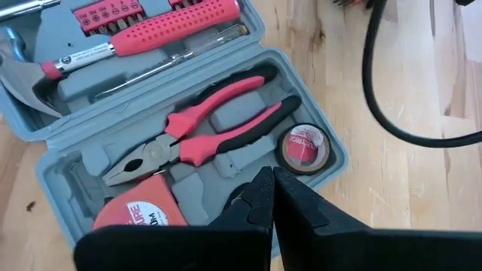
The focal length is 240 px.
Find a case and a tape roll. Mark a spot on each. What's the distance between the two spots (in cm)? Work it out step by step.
Case: at (104, 126), depth ~ 17.2 cm
Tape roll: at (303, 141), depth ~ 20.3 cm
Difference across the image ~ 15.0 cm
Depth difference = 20.3 - 17.2 = 3.1 cm
Total distance = sqrt(difference across the image**2 + depth difference**2) = sqrt(15.0**2 + 3.1**2) = 15.3 cm
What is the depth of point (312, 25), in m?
0.256
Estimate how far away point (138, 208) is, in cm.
16.2
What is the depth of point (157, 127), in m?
0.185
